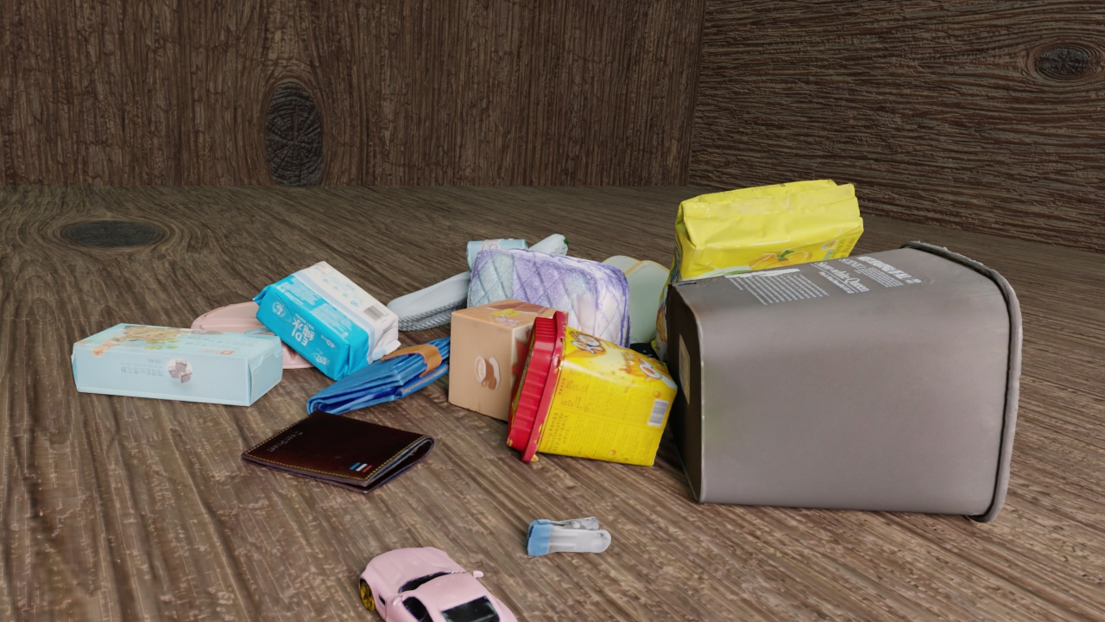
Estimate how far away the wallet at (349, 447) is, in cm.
64.1
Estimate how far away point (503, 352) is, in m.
0.74
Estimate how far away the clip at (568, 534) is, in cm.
52.7
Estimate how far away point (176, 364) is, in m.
0.74
